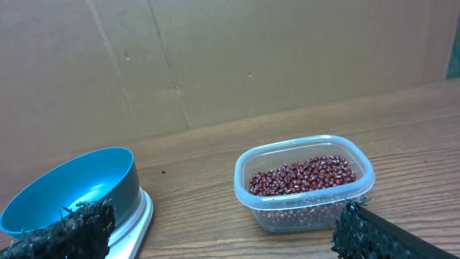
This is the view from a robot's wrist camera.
**is the bowl at 300,211 thinner than 9 centimetres across
Format: JSON**
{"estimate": false}

**Looking at this photo, what's the depth of the scale in cm? A rough figure will do. Format: JSON**
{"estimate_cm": 31}

**For this image, determine the depth of the bowl at 300,211. In cm, please. A rough figure will do. Format: JSON**
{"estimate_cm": 25}

**What's the straight distance from the scale at 128,234 over to the bowl at 300,211 in cm? A rough figure will do. Format: JSON**
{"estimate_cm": 23}

